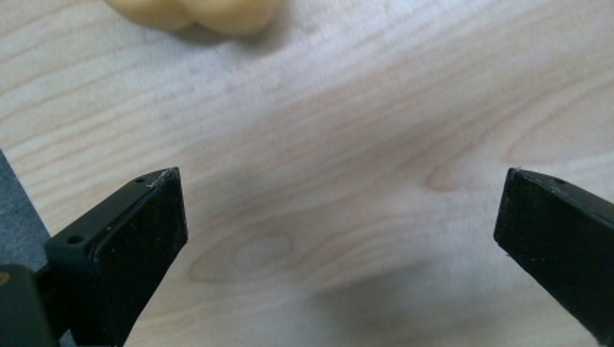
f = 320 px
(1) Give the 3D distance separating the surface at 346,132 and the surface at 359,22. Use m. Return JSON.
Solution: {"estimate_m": 0.036}
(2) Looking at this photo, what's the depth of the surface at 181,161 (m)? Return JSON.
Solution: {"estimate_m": 0.117}
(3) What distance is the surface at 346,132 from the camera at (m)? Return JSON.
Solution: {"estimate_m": 0.110}
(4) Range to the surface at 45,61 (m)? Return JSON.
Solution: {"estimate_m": 0.113}
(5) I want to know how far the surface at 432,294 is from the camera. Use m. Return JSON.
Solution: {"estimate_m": 0.120}
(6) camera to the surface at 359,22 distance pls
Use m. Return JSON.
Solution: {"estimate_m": 0.103}
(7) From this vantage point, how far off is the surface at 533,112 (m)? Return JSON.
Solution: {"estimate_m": 0.105}
